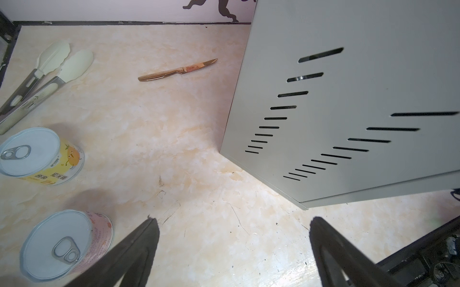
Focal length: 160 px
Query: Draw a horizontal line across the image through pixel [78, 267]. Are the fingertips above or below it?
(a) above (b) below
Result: a
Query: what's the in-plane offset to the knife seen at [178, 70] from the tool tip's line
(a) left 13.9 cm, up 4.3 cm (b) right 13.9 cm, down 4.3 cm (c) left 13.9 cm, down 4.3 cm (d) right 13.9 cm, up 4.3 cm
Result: a
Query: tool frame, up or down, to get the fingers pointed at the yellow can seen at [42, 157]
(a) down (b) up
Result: a
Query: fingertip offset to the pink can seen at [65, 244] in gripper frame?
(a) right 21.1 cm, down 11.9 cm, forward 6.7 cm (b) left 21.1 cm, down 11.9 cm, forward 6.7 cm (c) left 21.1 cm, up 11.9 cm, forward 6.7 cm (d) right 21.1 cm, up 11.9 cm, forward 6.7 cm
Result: b
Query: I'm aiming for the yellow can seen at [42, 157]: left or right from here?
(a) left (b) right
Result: a
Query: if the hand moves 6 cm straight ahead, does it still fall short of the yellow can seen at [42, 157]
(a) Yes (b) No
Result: a
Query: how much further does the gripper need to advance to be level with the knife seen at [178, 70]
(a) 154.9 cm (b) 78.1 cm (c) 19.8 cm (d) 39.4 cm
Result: d
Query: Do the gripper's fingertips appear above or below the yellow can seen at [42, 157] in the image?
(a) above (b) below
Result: b
